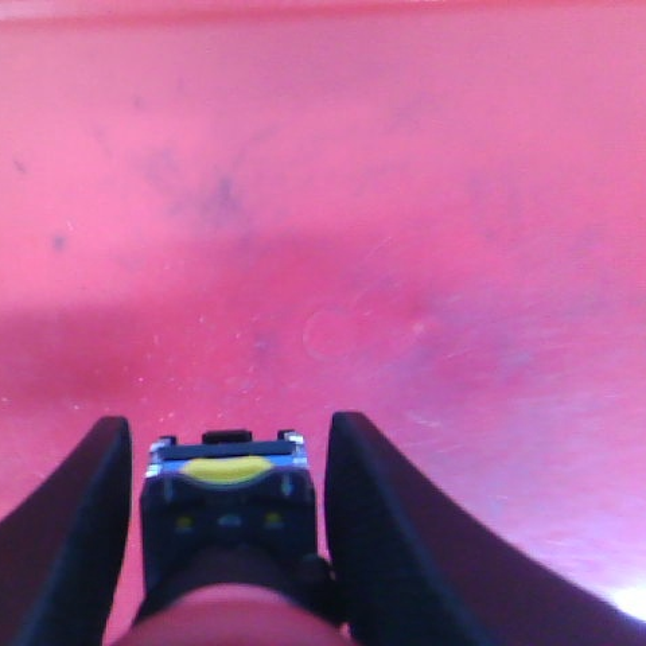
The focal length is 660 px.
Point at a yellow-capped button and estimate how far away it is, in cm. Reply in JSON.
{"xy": [209, 470], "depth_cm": 10.5}
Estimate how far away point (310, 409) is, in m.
0.201
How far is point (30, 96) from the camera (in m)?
0.208
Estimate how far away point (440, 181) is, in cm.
21.3
